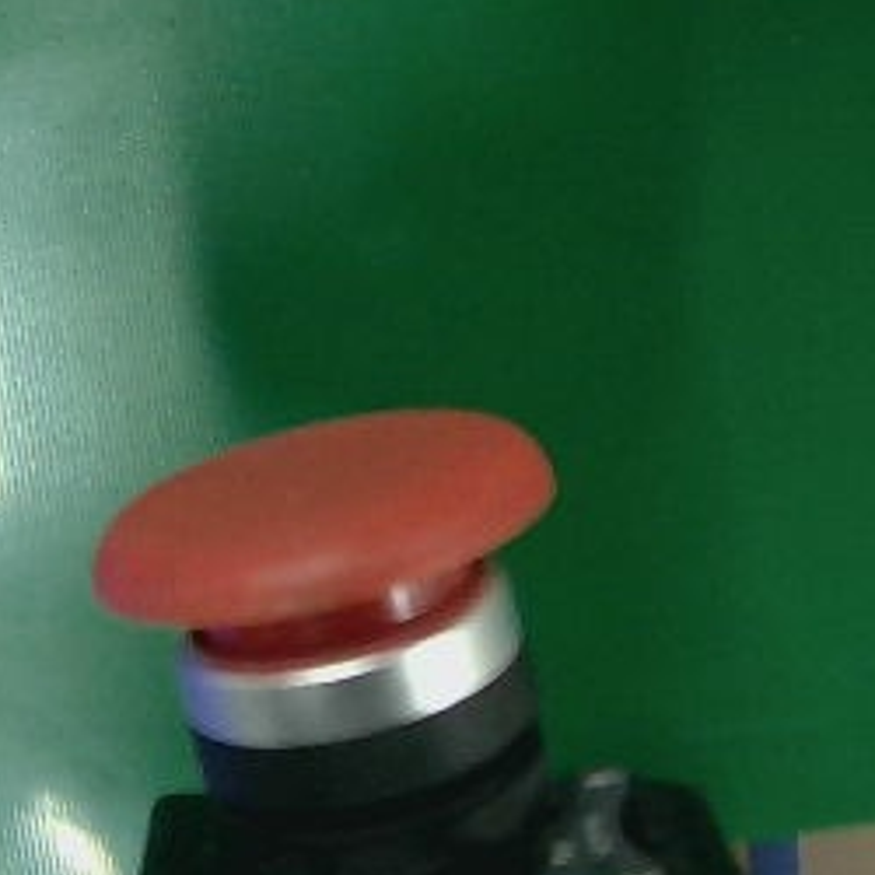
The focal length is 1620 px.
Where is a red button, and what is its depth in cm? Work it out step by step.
Location: (341, 516)
Endpoints: (107, 533), (544, 508)
Size in pixels = √((544 - 107)² + (533 - 508)²) = 438 px
Physical size ≈ 3.7 cm
Distance from the camera = focal length · physical size / size in pixels = 1620 · 3.7 / 438 = 13.7 cm
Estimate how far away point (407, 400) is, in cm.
24.6
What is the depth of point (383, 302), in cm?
24.4
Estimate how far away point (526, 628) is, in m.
0.251
